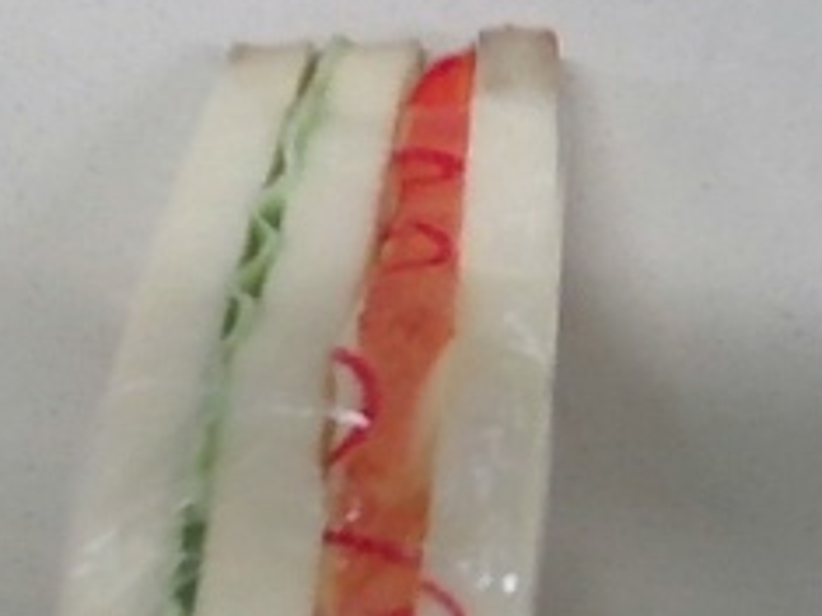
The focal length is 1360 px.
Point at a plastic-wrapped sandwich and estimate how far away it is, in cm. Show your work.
Location: (299, 593)
Edges: (74, 547), (530, 598)
Span in pixels = sqrt((530 - 74)^2 + (598 - 547)^2) = 459 px
Real span: about 4.8 cm
Depth = focal length * real span / span in pixels = 1360 * 4.8 / 459 = 14.2 cm
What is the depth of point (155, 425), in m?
0.149
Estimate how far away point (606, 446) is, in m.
0.209
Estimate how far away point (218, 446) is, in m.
0.146
